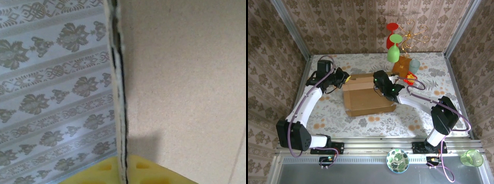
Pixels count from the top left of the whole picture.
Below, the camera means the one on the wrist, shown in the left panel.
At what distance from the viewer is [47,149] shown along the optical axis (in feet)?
2.007

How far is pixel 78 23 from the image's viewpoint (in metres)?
0.436

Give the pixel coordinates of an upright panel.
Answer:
(198, 72)

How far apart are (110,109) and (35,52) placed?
0.288 metres

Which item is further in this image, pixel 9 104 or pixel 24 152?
pixel 24 152

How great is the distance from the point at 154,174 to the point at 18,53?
1.398ft

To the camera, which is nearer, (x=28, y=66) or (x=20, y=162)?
(x=28, y=66)

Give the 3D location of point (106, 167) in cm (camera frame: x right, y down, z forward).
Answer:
(-0.7, 3.0, 8.2)

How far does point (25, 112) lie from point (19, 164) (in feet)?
0.659

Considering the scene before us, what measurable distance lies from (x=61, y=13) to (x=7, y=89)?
0.686 ft

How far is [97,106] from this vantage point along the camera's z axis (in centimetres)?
60.1

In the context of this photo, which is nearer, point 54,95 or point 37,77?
point 37,77

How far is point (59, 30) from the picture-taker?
0.426 metres

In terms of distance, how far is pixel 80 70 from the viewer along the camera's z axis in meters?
0.506

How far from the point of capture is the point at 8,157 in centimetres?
56.2

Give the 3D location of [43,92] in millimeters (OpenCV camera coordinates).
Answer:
(-194, 1, 496)

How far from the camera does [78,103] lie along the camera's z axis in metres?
0.563

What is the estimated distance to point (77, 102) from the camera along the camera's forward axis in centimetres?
56.0
